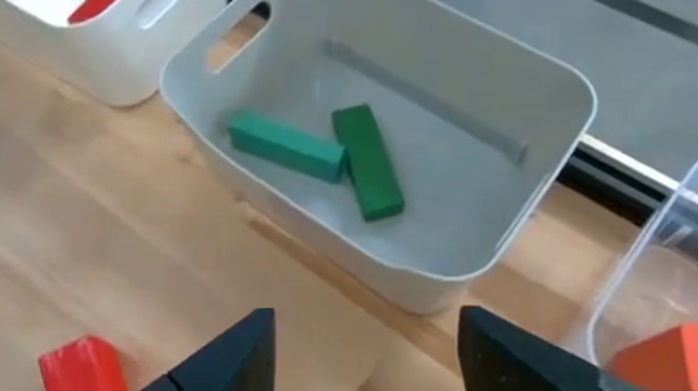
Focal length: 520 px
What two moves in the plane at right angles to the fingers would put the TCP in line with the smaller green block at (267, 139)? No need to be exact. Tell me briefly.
Translate 5 cm to the left and 0 cm up.

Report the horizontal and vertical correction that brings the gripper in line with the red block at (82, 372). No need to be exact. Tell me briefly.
Approximately 13 cm to the left and 10 cm down.

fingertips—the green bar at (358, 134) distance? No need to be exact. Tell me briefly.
My estimate: 23 cm.

